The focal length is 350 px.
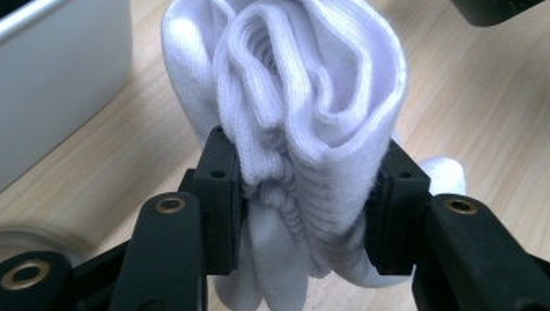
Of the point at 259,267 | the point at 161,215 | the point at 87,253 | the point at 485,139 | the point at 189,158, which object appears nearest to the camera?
the point at 161,215

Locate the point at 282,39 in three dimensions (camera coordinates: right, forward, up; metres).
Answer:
(0.002, 0.087, 0.028)

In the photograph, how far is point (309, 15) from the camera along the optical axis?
0.087m

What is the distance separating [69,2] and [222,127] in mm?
50

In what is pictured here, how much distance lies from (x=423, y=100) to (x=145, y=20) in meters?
0.160

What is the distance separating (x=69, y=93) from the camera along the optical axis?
0.403 ft

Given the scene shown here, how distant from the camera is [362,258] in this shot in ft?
0.323

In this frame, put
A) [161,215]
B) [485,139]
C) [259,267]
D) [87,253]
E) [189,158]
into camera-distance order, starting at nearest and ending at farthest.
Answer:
[161,215], [259,267], [87,253], [189,158], [485,139]

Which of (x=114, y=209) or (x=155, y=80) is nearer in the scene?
(x=114, y=209)

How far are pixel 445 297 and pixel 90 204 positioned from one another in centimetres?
13.2

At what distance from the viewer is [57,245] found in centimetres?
13.4

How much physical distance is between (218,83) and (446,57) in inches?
7.28

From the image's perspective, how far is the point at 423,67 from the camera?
0.216m

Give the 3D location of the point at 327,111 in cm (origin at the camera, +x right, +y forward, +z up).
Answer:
(1.2, 8.0, 1.0)

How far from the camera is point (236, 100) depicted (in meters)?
0.093

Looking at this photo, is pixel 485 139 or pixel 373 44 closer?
pixel 373 44

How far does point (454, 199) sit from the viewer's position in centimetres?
7.7

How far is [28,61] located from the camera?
0.092 meters

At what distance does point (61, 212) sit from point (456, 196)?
14.1 centimetres

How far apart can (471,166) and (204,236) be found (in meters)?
0.177

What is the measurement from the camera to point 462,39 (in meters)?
0.233

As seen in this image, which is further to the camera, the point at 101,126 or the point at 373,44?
the point at 101,126

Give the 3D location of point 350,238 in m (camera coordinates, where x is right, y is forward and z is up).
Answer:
(0.019, 0.091, -0.021)
